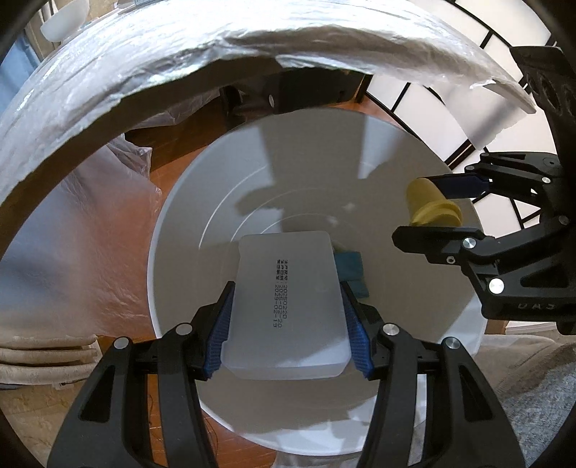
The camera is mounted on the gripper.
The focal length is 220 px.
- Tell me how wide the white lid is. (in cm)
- 4.9 cm
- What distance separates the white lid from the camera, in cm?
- 9.0 cm
